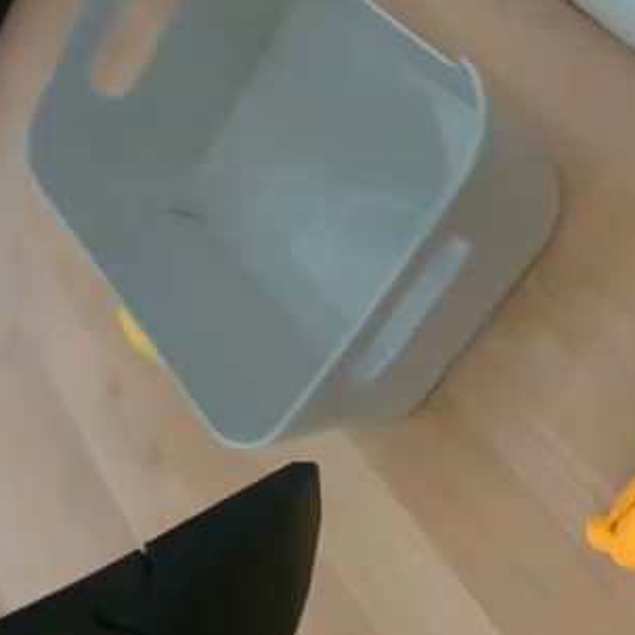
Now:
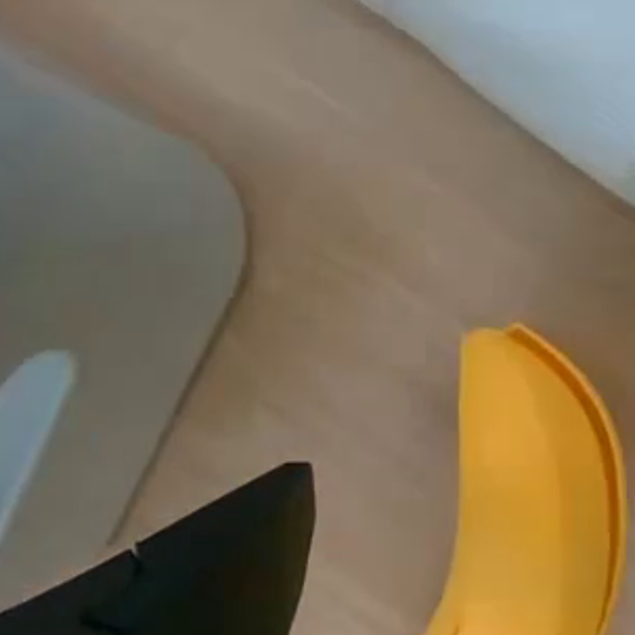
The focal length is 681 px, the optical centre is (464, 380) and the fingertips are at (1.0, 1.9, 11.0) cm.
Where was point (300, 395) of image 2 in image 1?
[572, 318]
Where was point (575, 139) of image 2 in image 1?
out of view
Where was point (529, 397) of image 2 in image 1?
out of view
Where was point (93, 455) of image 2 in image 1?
[447, 322]
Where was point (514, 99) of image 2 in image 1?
out of view
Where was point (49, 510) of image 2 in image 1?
[418, 348]
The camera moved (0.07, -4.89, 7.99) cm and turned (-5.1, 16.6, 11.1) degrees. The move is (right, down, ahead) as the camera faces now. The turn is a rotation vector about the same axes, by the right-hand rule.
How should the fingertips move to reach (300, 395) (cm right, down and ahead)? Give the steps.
Same point in image 1: (572, 318)
Lens distortion: small
Without the rotation = (572, 318) rotated by (5.1, -16.6, -11.1) degrees = (354, 256)
Disparity in y = 256 − 395 = -139 px
Pixels from centre = 256 − 380 = -124 px
Depth = (focal length × move down − pixels from centre × move ahead) ÷ disparity = (681 × (-4.89) − (-124) × 7.99) ÷ (-139) = (-3330.09 − (-990.76)) ÷ (-139) = -2339.33 ÷ (-139) = 16.8 cm
Right of the camera = (x − centre x) × depth ÷ focal length = (300 − 464) × 16.8 ÷ 681 = -4.0 cm
Down from the camera = (y − centre y) × depth ÷ focal length = (395 − 380) × 16.8 ÷ 681 = 0.4 cm
From the fingertips = (right, down, depth) − fingertips = (-4.0, 0.4, 16.8) − (1.0, 1.9, 11.0) = (-5.0, -1.5, 5.8) cm
If I closed now, would that point be between the fingertips? no
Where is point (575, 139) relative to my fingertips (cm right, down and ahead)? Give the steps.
Same point in image 1: out of view, so can't triangulate
Depth ≈ 13.1 cm
Right of the camera = (x − centre x) × depth ÷ focal length = (575 − 464) × 13.1 ÷ 681 = 2.1 cm
Down from the camera = (y − centre y) × depth ÷ focal length = (139 − 380) × 13.1 ÷ 681 = -4.6 cm
From the fingertips = (right, down, depth) − fingertips = (2.1, -4.6, 13.1) − (1.0, 1.9, 11.0) = (1.1, -6.5, 2.1) cm
If I closed now, would that point be between the fingertips? no
